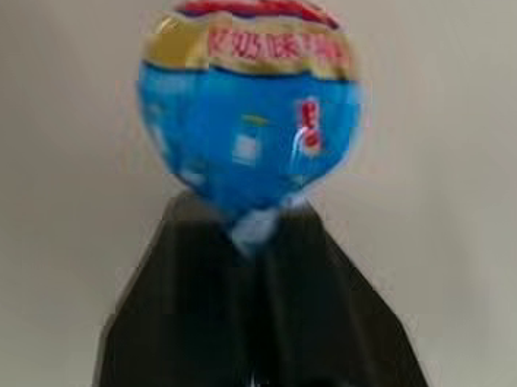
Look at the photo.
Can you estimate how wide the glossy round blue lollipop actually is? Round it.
3 centimeters.

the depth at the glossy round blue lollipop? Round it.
7 centimeters.

